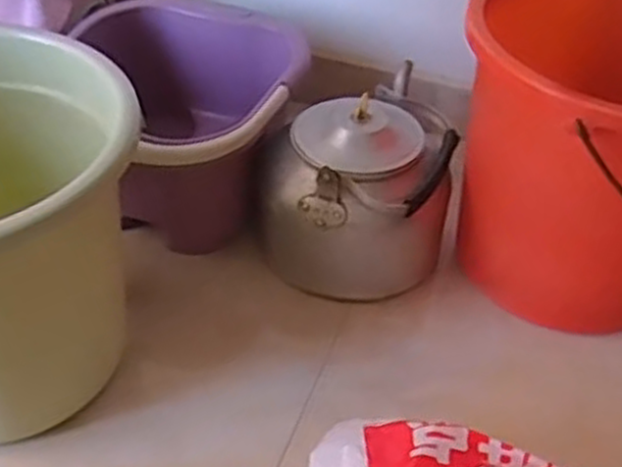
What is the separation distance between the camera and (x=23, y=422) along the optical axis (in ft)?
2.626

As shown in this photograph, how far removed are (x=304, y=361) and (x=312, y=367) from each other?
14mm

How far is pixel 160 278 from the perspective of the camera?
101.1cm

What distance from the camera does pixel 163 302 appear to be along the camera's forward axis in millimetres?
989

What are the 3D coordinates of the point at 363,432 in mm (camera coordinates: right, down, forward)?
(49, 184, 717)

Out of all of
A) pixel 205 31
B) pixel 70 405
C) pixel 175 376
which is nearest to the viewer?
pixel 70 405

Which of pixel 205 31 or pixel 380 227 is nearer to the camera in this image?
pixel 380 227

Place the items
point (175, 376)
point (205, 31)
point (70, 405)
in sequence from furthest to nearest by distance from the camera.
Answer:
point (205, 31), point (175, 376), point (70, 405)

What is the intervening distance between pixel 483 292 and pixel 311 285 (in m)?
0.229

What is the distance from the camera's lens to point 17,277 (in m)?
0.748

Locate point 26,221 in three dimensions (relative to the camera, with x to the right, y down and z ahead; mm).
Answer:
(-259, -11, 732)

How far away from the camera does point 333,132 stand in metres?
0.957

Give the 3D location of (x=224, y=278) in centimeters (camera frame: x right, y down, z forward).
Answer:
(-11.2, 5.8, 102.1)

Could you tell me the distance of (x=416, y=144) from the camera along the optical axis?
0.971 metres

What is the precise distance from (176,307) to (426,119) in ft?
1.328

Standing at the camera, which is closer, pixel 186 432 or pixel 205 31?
pixel 186 432

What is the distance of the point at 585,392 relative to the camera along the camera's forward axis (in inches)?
36.63

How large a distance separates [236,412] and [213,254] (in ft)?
0.781

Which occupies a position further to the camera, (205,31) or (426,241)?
(205,31)

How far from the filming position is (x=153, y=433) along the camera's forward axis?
0.866 m

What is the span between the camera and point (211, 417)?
2.908ft

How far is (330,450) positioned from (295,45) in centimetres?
60.4

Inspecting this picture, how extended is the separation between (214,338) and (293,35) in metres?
0.438
